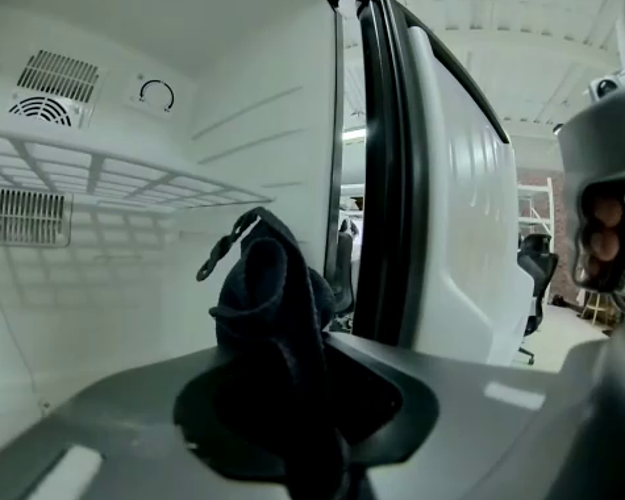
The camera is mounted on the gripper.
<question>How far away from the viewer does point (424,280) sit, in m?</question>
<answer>0.129</answer>
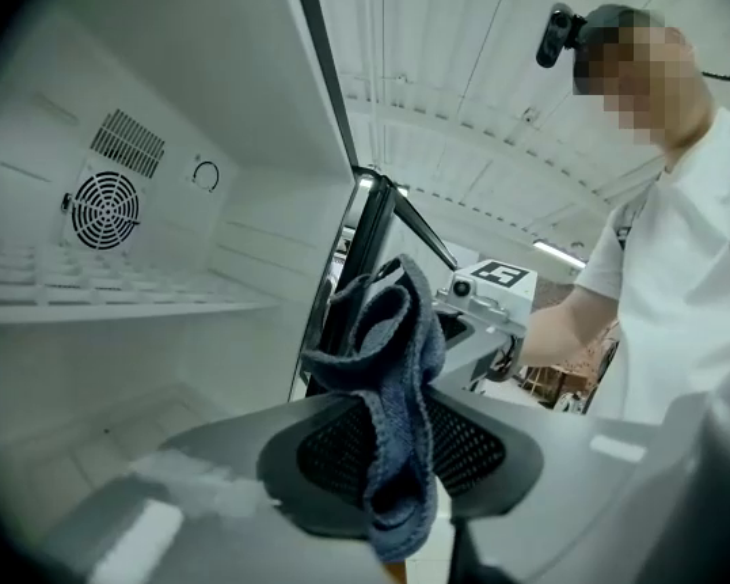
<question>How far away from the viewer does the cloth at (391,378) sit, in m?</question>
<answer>0.098</answer>
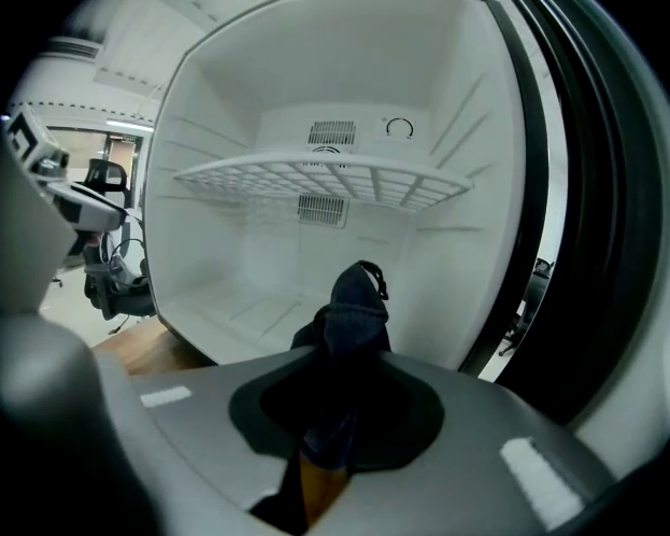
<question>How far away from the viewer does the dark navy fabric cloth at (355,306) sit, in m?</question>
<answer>0.099</answer>
